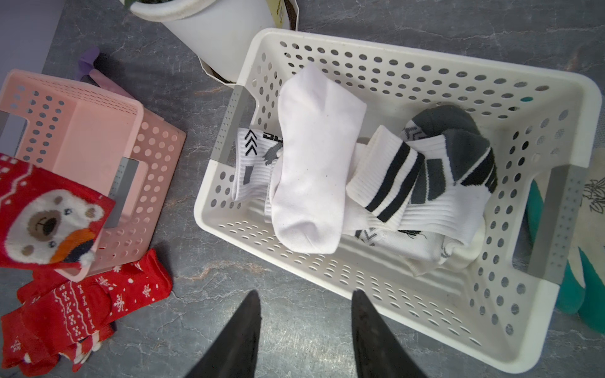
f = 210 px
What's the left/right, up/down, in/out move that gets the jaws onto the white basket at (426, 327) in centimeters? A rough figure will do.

Go 9 cm to the right, 7 cm down and 3 cm forward.

